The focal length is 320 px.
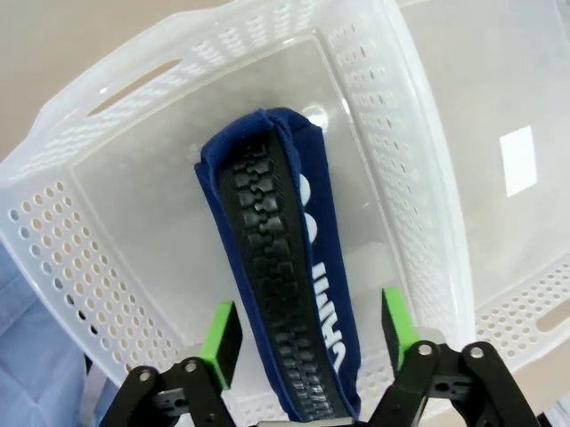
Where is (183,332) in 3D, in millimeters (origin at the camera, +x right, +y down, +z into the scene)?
(-83, 90, 237)

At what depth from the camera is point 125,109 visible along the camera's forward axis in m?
0.153

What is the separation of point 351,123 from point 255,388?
24.0 cm

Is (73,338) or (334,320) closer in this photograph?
(73,338)

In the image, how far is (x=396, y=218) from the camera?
0.672 ft

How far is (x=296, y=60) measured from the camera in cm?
17.1

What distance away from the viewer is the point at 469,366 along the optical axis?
0.087m

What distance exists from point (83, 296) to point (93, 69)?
132mm

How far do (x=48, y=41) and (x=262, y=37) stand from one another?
0.148 metres

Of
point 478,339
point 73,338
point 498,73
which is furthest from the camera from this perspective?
point 478,339

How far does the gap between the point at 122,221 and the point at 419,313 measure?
0.236m

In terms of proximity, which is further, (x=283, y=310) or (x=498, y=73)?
(x=498, y=73)

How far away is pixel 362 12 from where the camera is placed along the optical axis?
110mm

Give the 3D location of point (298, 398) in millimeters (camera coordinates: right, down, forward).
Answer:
(6, 94, 151)

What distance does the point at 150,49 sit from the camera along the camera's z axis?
0.101 meters

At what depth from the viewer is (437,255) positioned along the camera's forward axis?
158 millimetres

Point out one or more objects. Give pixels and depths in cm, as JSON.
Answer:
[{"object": "navy pouch", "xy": [272, 241], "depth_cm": 11.8}]

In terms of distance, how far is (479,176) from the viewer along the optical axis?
0.669 feet
